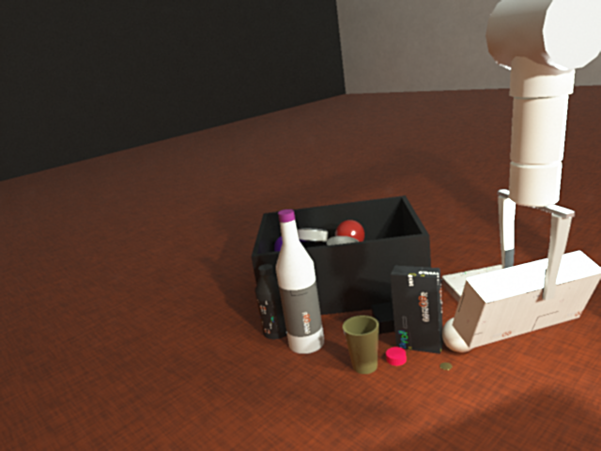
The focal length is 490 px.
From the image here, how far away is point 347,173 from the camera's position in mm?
2319

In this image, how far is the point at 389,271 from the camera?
43.80 inches

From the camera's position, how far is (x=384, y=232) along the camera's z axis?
1.388 meters

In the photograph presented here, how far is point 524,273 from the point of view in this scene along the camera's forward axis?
626 millimetres

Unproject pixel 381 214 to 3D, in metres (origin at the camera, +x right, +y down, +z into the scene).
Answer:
(0.227, -0.030, 1.369)

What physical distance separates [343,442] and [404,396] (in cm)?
14.5

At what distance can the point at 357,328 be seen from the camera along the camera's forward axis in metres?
0.958

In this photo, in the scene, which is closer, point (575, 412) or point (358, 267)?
point (575, 412)

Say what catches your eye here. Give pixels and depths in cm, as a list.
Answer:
- box (417, 308): 94.1 cm
- cap (395, 356): 94.6 cm
- bottle (269, 303): 105.7 cm
- cup (362, 343): 90.1 cm

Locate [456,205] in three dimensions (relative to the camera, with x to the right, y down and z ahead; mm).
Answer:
(547, -71, 1716)

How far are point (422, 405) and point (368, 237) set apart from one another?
621 mm

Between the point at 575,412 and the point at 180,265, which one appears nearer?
the point at 575,412

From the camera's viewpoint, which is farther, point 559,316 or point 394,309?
point 394,309

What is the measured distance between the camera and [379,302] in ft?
3.744

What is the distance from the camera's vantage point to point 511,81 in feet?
1.859

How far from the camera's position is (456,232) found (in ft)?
4.909

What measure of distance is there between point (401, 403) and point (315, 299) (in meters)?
0.263

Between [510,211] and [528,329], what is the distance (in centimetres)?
16.0
